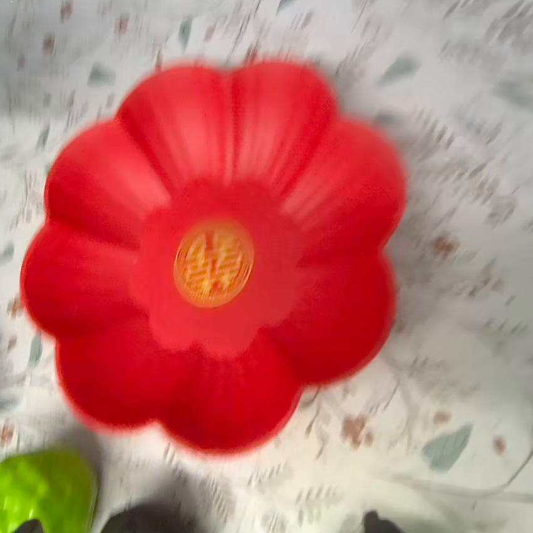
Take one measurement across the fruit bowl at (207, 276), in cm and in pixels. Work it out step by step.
True span: about 24.2 cm
Edge pixels: (58, 372), (375, 131)
Apparent span = sqrt((375 - 58)^2 + (372 - 131)^2) = 398 px
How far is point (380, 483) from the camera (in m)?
0.25
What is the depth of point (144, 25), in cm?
39.4
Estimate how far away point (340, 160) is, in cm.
27.3
